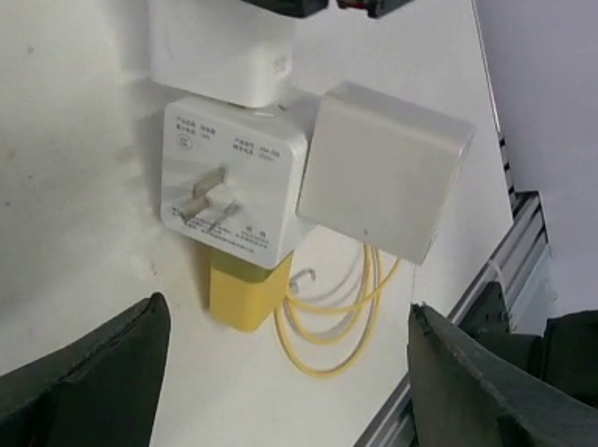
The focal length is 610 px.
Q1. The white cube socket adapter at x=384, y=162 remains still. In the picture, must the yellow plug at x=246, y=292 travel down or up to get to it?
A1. Up

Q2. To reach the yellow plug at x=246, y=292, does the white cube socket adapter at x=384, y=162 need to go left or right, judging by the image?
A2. Left

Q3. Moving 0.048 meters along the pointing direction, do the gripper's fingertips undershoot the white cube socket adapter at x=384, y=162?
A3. Yes

